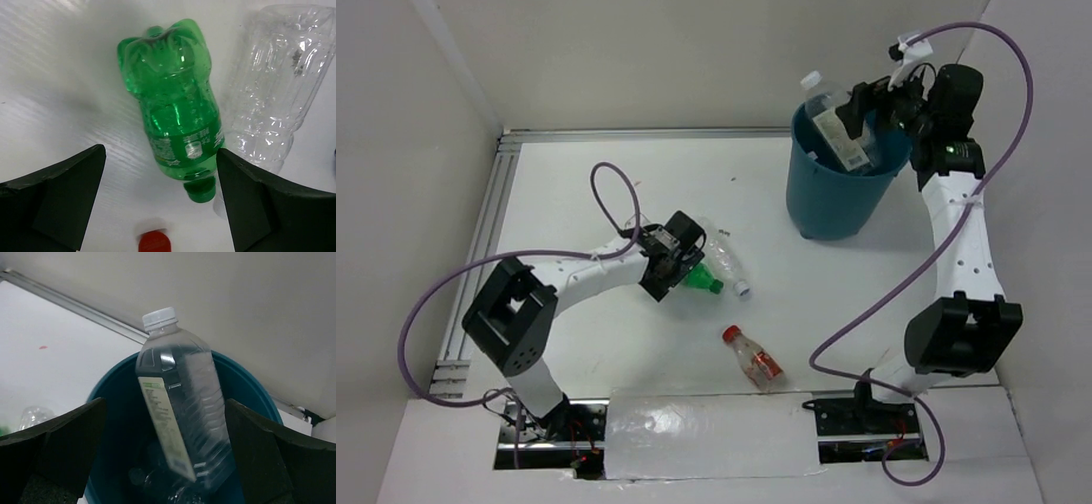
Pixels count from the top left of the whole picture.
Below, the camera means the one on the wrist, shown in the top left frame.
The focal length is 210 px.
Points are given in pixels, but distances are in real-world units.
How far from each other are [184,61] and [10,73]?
0.388 ft

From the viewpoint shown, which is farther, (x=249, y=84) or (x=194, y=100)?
(x=249, y=84)

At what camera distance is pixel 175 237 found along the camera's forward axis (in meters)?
0.283

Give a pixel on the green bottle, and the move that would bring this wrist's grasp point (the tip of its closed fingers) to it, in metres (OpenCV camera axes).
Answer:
(175, 110), offset (0.011, -0.028, -0.017)

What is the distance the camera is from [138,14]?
0.148 meters

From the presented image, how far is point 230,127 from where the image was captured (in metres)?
0.225

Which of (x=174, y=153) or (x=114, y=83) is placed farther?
(x=114, y=83)

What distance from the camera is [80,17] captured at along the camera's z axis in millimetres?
138

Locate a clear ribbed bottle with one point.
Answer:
[278,84]

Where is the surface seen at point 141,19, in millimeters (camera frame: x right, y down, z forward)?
(-19, -80, 150)

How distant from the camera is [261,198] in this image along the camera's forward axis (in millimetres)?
77

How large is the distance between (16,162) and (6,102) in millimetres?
53

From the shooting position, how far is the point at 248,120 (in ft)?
0.756

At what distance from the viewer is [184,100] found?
13.1 cm

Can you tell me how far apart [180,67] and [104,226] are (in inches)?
7.82

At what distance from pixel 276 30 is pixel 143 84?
150 millimetres

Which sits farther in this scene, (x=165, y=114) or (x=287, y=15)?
(x=287, y=15)

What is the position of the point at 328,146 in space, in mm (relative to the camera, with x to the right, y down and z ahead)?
(241, 28, 307)

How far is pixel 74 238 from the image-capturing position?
104 mm
